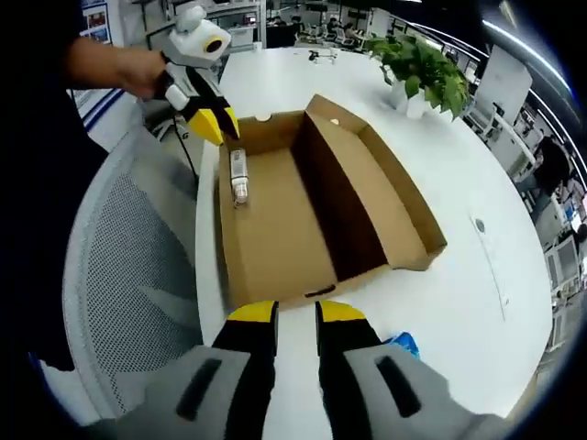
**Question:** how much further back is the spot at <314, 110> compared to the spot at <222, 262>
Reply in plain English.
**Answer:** It's 62 mm deeper.

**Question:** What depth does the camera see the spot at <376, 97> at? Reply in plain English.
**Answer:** The spot at <376, 97> sits about 583 mm away.

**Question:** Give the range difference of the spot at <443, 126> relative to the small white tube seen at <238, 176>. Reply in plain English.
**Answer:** 242 mm farther.

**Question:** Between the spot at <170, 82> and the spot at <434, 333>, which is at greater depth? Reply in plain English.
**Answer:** I'd go with the spot at <434, 333>.

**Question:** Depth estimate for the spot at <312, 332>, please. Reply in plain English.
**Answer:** Depth: 213 mm.

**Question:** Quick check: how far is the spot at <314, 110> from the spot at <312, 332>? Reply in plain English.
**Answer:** 361 mm

